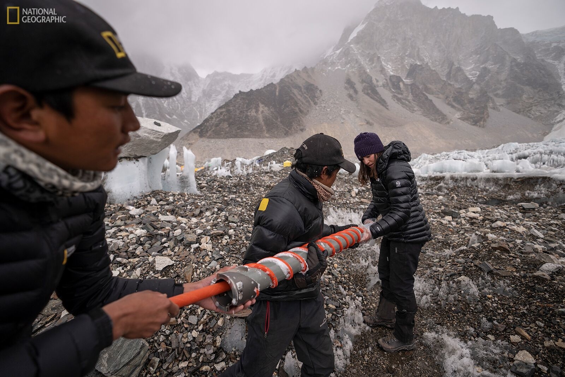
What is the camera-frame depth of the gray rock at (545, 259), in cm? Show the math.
Opposite edges: (535, 258), (555, 259)
True size across the line of sight ≈ 34.5 cm
Apparent size = √((555 - 535)² + (259 - 258)²) = 20 px
Focal length ≈ 240 px
Distance = focal length × true size / apparent size = 240 × 34.5 / 20 = 414.0 cm
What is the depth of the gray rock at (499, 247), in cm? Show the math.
Opposite edges: (490, 245), (509, 249)
True size across the line of sight ≈ 37.2 cm
Apparent size = √((509 - 490)² + (249 - 245)²) = 19 px
Distance = focal length × true size / apparent size = 240 × 37.2 / 19 = 469.9 cm
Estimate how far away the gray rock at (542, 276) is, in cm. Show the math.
Opposite edges: (531, 274), (551, 279)
True size across the line of sight ≈ 32.0 cm
Apparent size = √((551 - 531)² + (279 - 274)²) = 21 px
Distance = focal length × true size / apparent size = 240 × 32.0 / 21 = 365.7 cm
